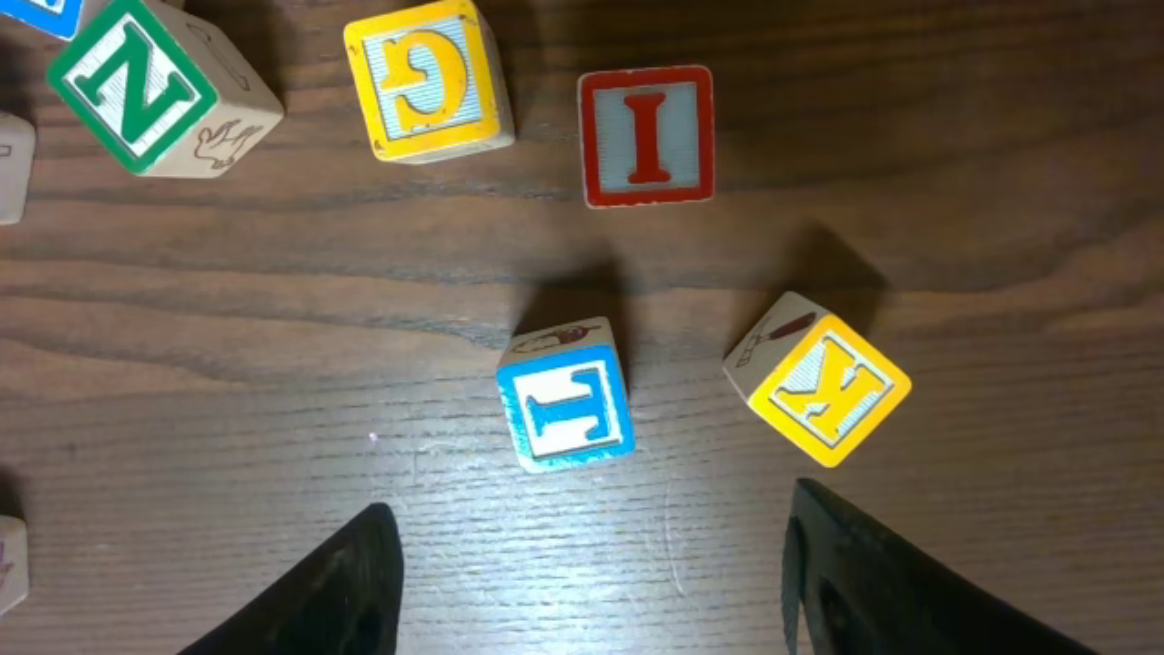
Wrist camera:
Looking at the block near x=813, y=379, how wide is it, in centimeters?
roughly 4.0cm

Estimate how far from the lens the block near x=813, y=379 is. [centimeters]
roughly 14.6cm

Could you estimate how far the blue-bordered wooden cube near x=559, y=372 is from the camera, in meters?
roughly 0.146m

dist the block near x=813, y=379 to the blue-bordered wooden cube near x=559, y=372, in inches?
roughly 2.5in

